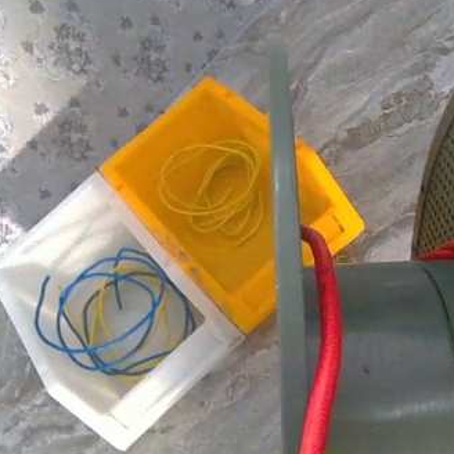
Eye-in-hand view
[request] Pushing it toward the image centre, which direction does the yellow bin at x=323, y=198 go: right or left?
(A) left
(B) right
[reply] A
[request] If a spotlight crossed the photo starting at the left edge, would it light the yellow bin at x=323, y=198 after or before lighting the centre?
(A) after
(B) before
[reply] A
